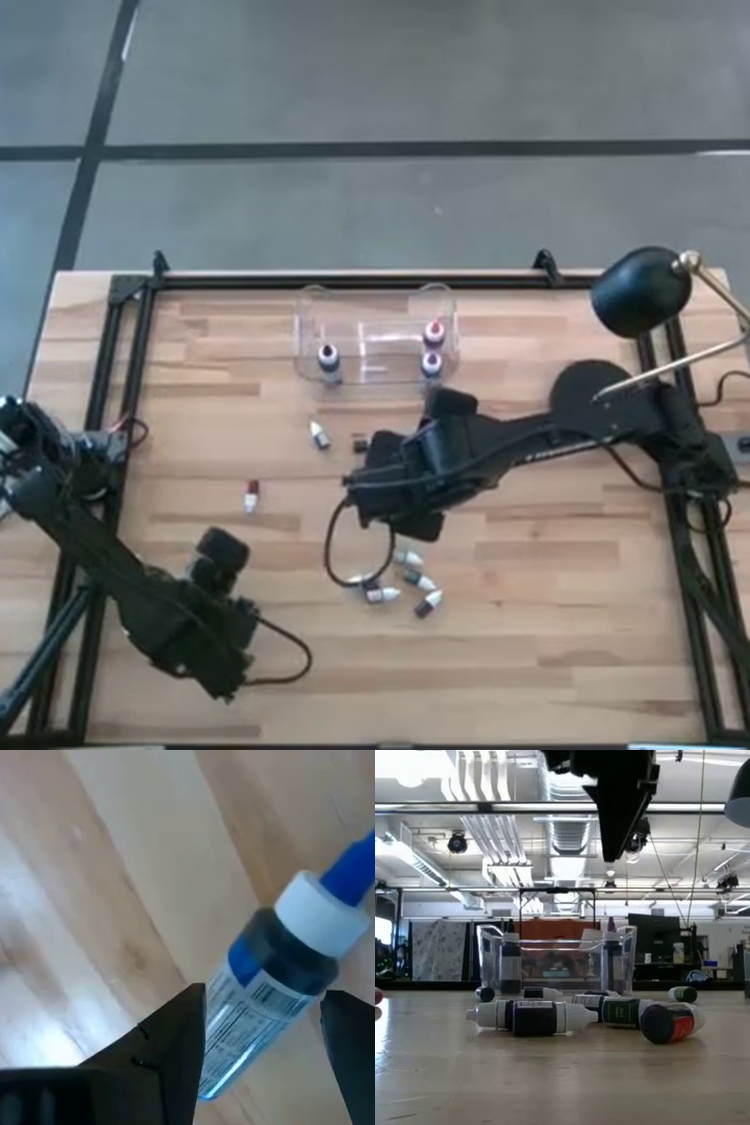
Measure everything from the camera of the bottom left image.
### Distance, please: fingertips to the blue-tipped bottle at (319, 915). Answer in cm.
3 cm.

